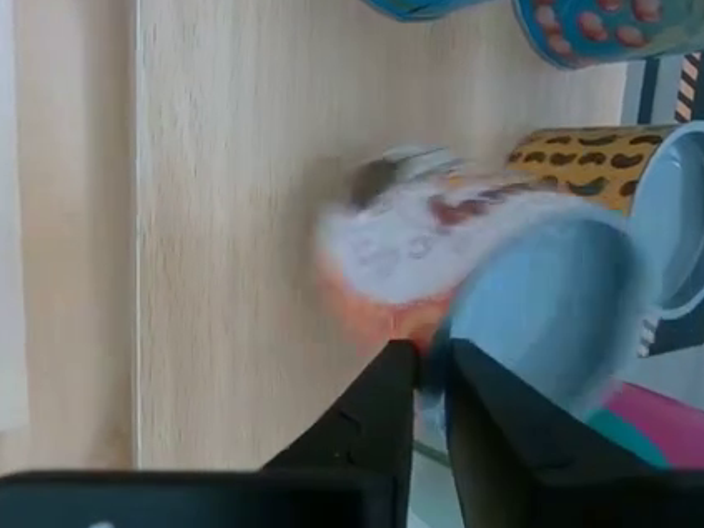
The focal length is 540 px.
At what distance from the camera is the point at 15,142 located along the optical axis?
0.166 metres

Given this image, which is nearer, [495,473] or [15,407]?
[495,473]

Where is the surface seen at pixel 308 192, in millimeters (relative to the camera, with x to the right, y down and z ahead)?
(-13, -22, 167)

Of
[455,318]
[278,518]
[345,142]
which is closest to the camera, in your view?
[278,518]

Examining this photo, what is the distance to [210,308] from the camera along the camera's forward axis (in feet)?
0.517

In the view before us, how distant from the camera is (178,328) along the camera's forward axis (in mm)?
154

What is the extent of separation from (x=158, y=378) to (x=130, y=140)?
65 mm

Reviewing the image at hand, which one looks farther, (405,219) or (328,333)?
(328,333)

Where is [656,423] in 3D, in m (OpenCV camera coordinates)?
(0.104, 0.055, 0.179)

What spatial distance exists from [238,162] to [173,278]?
37 mm

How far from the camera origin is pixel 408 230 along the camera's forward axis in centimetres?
12.0

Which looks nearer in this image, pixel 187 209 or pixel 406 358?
pixel 406 358

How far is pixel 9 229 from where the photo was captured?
168 mm

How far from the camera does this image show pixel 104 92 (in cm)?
17.5

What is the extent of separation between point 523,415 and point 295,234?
0.351 feet

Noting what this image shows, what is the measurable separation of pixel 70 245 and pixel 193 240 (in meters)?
0.053

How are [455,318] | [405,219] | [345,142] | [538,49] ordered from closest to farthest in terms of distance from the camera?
[455,318]
[405,219]
[345,142]
[538,49]

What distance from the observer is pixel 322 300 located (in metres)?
0.175

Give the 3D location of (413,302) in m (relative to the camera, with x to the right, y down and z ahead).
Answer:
(0.012, 0.008, 0.108)

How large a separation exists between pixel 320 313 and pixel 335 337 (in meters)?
0.010

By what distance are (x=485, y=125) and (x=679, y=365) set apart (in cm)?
235.7

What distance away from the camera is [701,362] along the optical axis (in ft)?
7.252

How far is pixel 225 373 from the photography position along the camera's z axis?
16.3cm
